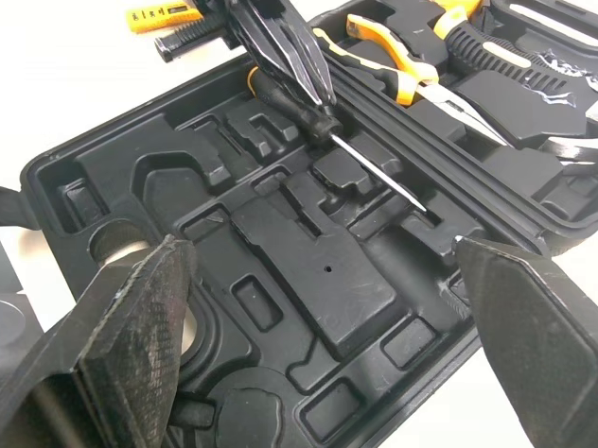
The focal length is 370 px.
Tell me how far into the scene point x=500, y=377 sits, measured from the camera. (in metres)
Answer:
0.080
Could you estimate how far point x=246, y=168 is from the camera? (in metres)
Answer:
0.225
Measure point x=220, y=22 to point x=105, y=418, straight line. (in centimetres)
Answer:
22.4
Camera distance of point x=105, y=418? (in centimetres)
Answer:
5.5
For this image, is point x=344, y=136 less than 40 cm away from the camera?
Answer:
yes
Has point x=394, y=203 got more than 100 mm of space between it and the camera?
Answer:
yes
